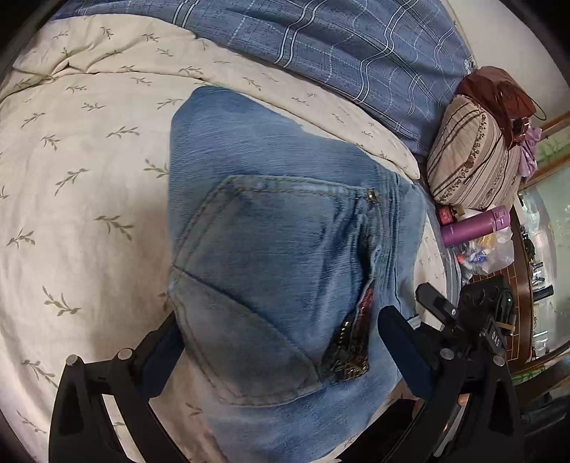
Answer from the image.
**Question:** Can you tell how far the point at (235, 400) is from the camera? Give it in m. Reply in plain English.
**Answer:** From where the picture was taken, the point at (235, 400) is about 0.08 m away.

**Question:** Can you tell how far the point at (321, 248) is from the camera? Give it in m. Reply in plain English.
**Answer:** From where the picture was taken, the point at (321, 248) is about 0.10 m away.

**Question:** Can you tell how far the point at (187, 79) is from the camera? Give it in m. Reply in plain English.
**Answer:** From where the picture was taken, the point at (187, 79) is about 0.16 m away.

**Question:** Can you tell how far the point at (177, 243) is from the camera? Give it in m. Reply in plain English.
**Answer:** From where the picture was taken, the point at (177, 243) is about 0.09 m away.

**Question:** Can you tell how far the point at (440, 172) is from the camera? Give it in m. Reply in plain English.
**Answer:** From where the picture was taken, the point at (440, 172) is about 0.45 m away.

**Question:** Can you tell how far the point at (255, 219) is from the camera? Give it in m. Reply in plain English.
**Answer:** From where the picture was taken, the point at (255, 219) is about 0.09 m away.

